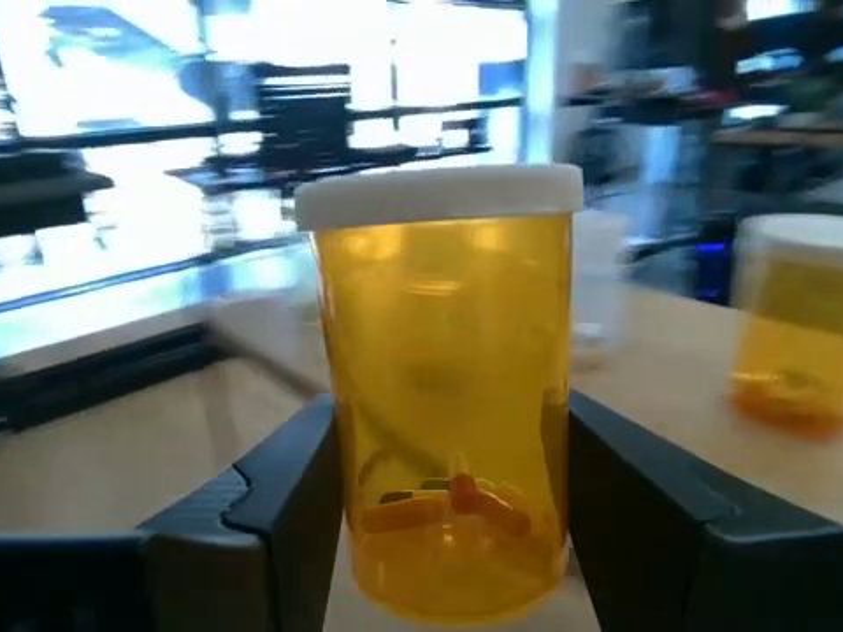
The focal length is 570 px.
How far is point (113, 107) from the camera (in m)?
2.42
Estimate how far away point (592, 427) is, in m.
0.09
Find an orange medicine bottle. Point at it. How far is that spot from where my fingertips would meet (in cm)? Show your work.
Where the fingertips would meet: pixel (452, 412), depth ≈ 10.9 cm
Orange medicine bottle: pixel (443, 395), depth ≈ 8.3 cm
Ahead = object depth - fingertip depth = 8.3 - 10.9 = -2.6 cm
Right of the fingertips ≈ -0.4 cm
Down from the fingertips ≈ -0.7 cm
Straight-line distance = √(ahead² + right² + down²) = √((-2.6)² + (-0.4)² + (-0.7)²) = 2.7 cm
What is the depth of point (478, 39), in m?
3.03
